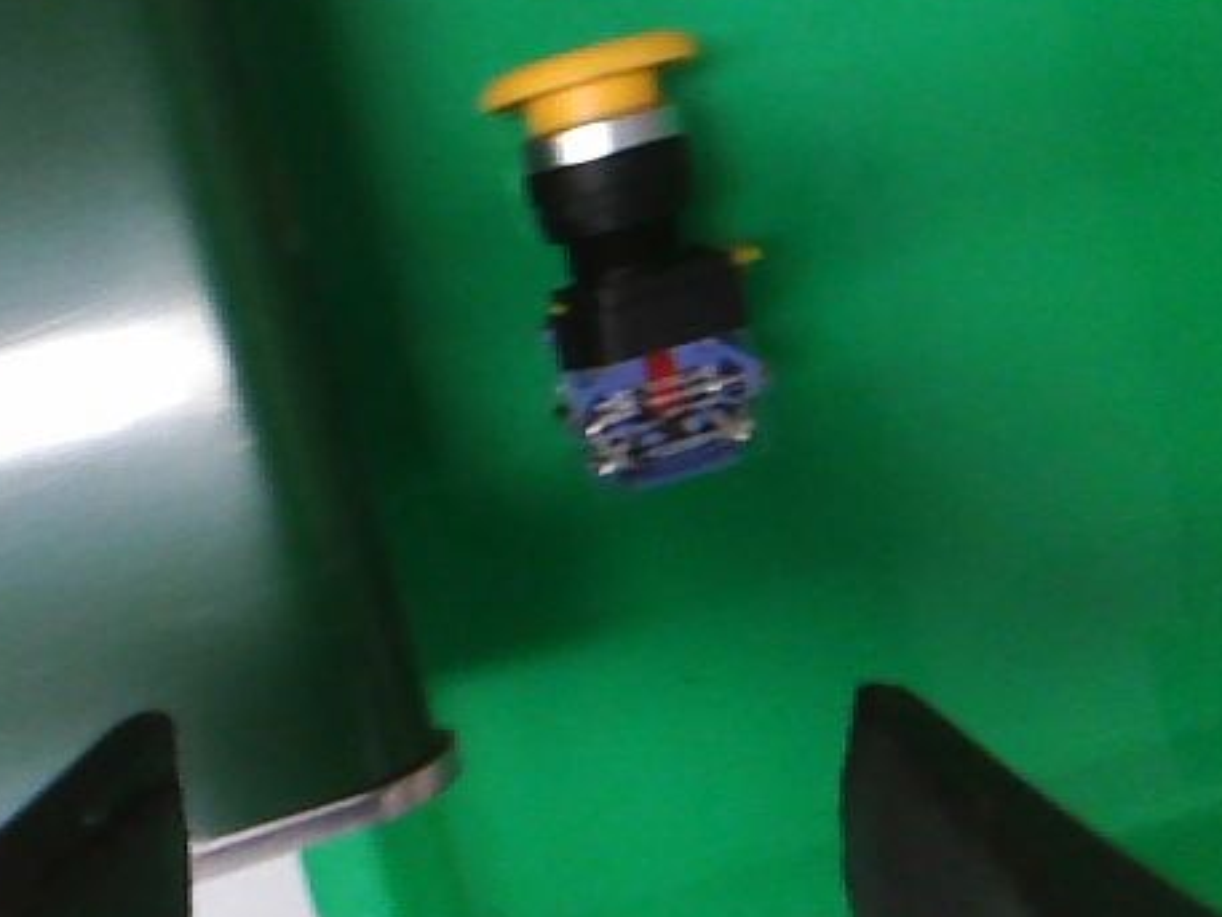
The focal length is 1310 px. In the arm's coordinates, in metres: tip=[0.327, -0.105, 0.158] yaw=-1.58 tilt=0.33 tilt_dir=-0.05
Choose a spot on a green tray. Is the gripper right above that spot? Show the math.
Green tray: at (1028, 100)
Where the gripper would land: (520, 584)
Error right in the picture: about 0.101 m
Error up in the picture: about 0.092 m
Picture right, in the arm's axes = (cos(yaw), sin(yaw)) = (cos(-1.58), sin(-1.58)) = (-0.009, -1.000)
Picture up, in the arm's axes = (-sin(yaw), cos(yaw)) = (1.000, -0.009)
Move = error right * picture right + error up * picture up = 0.101 * (-0.009, -1.000) + 0.092 * (1.000, -0.009) = (0.091, -0.102) m
Target = tip + move = (0.327, -0.105) + (0.091, -0.102) = (0.418, -0.207) m
Length of the move = sqrt(0.091^2 + (-0.102)^2) = 0.137 m
Lined up (within 0.02 m)? 0.137 >= 0.02, so no
